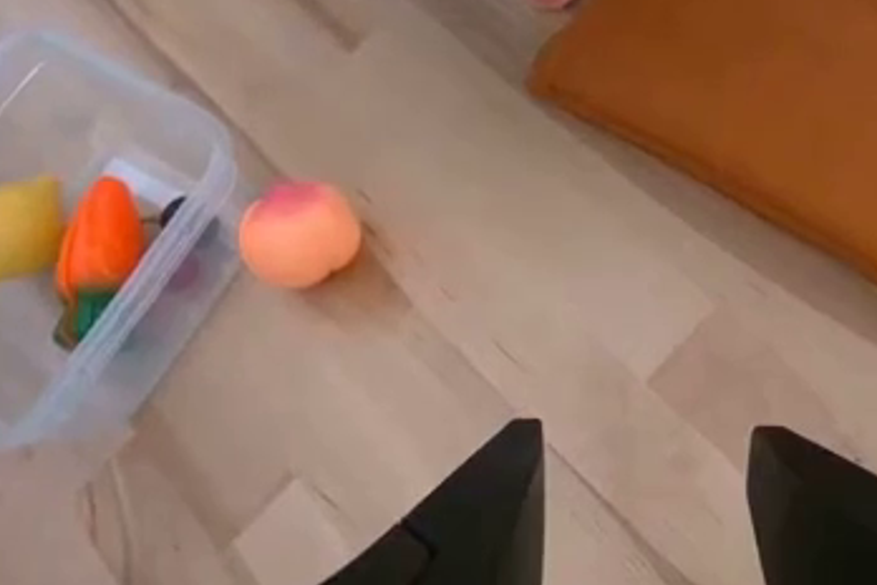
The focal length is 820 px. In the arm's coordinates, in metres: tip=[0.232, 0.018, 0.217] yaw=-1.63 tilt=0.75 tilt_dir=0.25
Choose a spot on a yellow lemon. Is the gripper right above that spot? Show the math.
Yellow lemon: pixel (13, 230)
Going straight down, the gripper lands at: (746, 564)
Offset right in the picture ≈ -0.342 m
Offset up in the picture ≈ 0.159 m
Picture right, in the arm's axes = (cos(yaw), sin(yaw)) = (cos(-1.63), sin(-1.63)) = (-0.059, -0.998)
Picture up, in the arm's axes = (-sin(yaw), cos(yaw)) = (0.998, -0.059)
Move = offset right × picture right + offset up × picture up = -0.342 × (-0.059, -0.998) + 0.159 × (0.998, -0.059) = (0.179, 0.332) m
Goal = tip + move = (0.232, 0.018) + (0.179, 0.332) = (0.411, 0.350) m
Distance to move = √(0.179² + 0.332²) = 0.377 m
Lined up (within 0.02 m)? 0.377 ≥ 0.02, so no
